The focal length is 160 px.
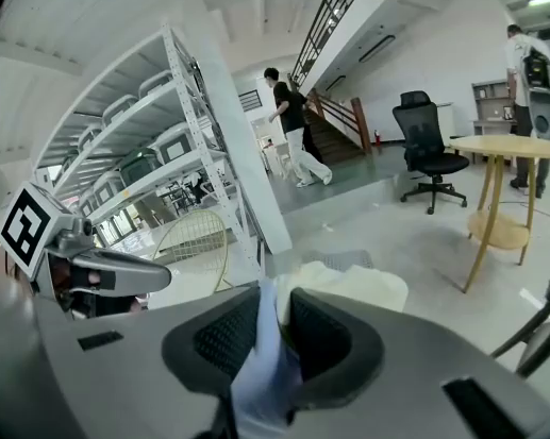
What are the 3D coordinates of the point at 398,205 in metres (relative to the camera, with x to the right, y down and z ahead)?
(1.306, -0.138, 1.443)

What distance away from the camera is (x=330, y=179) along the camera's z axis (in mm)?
2072

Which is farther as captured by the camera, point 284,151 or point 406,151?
point 284,151

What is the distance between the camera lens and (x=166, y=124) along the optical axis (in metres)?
1.07

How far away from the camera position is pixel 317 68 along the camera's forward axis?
10.764 ft

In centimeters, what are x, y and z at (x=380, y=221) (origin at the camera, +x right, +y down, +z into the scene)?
(98.3, 2.6, 133.9)

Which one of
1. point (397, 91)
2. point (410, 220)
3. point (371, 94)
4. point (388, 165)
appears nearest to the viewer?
point (410, 220)

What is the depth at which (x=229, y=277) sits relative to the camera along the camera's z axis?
1134 millimetres

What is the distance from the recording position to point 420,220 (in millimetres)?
1104

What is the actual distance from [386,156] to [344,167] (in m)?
0.81

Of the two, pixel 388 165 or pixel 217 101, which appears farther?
pixel 388 165

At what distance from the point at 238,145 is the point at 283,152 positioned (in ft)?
7.82

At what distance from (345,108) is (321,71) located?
1.31 m

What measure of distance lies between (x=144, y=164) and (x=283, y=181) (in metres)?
2.62

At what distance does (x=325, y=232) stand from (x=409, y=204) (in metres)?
0.96

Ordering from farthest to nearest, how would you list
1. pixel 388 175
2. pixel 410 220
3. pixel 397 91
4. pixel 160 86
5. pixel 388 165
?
pixel 397 91 → pixel 388 165 → pixel 388 175 → pixel 410 220 → pixel 160 86

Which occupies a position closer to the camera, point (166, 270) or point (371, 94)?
point (166, 270)

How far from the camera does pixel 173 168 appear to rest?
2.498 feet

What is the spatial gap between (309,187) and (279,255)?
1.14m

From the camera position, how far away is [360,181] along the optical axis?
169.0 cm

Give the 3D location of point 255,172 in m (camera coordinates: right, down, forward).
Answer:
(-0.154, -0.373, 1.244)

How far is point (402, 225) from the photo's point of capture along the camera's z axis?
1.16 m

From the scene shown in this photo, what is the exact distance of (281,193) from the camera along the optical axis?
2355mm
